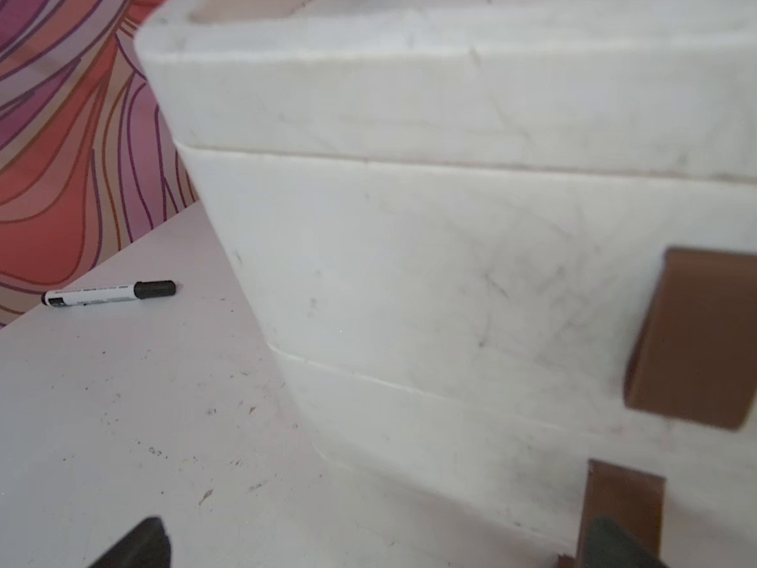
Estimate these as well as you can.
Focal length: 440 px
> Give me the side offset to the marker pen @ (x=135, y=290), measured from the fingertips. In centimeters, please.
Estimate: 25.2 centimeters to the left.
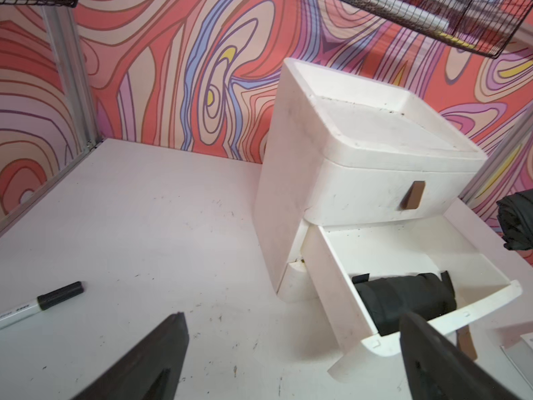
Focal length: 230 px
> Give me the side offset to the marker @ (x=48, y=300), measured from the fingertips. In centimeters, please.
Estimate: 28.2 centimeters to the left.
